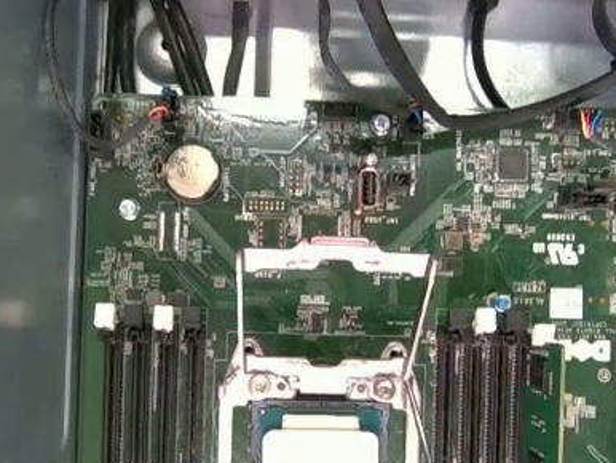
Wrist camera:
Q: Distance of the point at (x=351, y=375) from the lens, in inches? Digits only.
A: 9.2
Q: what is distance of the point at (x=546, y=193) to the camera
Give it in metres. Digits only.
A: 0.251
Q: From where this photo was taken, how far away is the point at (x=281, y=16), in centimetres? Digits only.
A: 26.9
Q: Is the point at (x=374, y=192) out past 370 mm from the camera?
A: nope
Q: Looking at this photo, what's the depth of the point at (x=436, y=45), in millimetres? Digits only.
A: 270
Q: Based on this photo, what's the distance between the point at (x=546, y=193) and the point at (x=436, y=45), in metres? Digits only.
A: 0.076
